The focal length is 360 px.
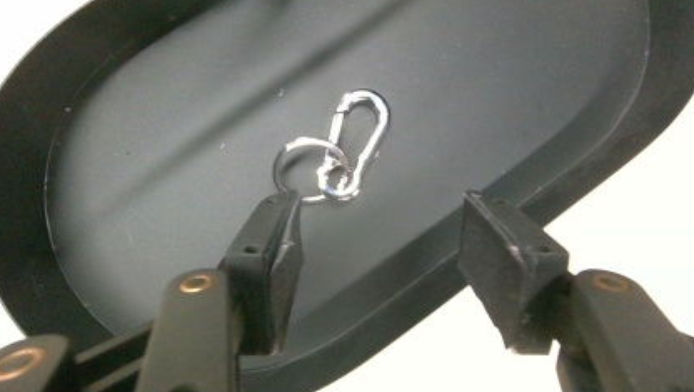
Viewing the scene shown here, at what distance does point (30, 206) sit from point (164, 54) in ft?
0.254

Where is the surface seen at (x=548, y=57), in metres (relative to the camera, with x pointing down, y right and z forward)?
(-0.065, 0.094, 0.169)

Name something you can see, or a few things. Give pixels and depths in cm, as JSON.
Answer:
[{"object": "single black oval tray", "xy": [528, 102], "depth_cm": 16.7}]

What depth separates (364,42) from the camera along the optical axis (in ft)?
0.519

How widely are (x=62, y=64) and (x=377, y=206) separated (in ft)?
0.428

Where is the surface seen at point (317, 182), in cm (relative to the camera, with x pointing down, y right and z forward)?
(-0.6, -1.2, 15.5)

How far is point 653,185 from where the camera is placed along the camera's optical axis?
0.175 m

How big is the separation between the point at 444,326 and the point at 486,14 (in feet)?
0.471

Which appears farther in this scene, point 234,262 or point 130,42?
point 130,42

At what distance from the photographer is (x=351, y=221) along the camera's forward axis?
157 mm

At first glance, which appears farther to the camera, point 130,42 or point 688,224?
point 688,224

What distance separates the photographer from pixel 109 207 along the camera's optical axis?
145 millimetres

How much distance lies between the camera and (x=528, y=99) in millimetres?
167

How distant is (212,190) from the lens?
0.492 ft

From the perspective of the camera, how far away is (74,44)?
12.8 cm

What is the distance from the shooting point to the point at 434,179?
0.529 ft

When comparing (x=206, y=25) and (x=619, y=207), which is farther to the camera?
(x=619, y=207)

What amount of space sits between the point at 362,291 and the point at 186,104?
0.108 m
